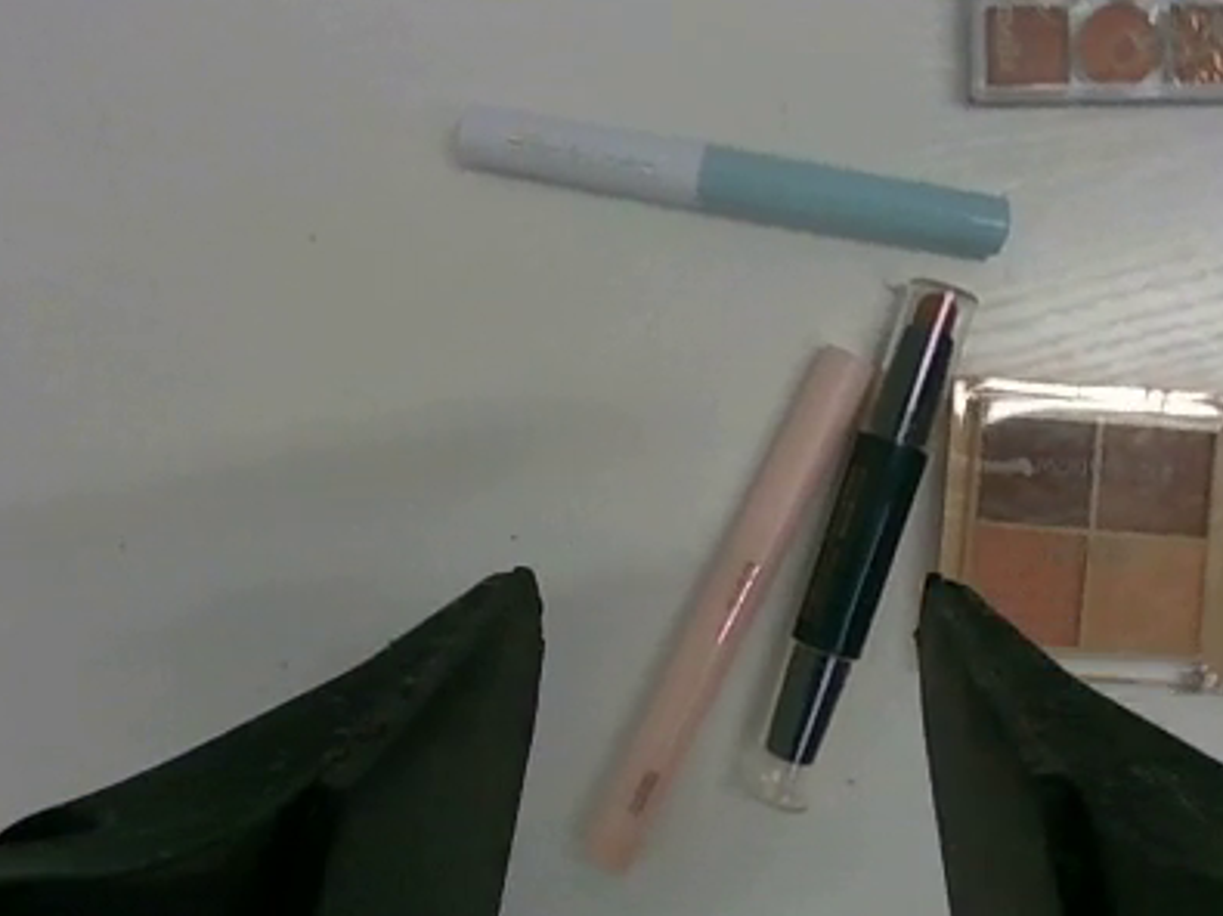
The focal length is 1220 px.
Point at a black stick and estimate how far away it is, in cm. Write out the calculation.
Pixel: (859, 543)
Opposite edges: (773, 801), (943, 290)
Size in pixels = √((943 - 773)² + (801 - 290)²) = 539 px
True size ≈ 12.2 cm
Depth = focal length × true size / size in pixels = 1220 × 12.2 / 539 = 27.6 cm
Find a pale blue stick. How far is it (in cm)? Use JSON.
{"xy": [735, 177], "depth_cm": 27.1}
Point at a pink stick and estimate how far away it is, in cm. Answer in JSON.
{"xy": [726, 604], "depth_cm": 27.6}
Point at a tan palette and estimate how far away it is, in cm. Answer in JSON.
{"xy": [1100, 527], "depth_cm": 27.4}
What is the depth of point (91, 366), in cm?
28.1
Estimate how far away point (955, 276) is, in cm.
27.8
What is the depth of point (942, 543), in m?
0.274
